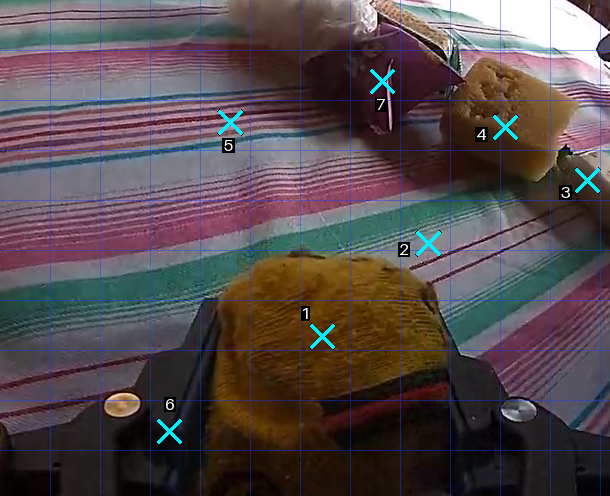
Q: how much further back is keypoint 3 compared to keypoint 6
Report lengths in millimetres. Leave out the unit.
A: 143
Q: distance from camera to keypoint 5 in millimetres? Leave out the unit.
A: 185
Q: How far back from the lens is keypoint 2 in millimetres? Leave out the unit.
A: 175
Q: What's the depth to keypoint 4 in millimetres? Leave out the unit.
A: 201
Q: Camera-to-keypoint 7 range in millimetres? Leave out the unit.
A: 200
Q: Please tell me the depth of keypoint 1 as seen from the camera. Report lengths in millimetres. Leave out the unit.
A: 91
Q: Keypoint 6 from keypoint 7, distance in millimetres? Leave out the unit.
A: 172
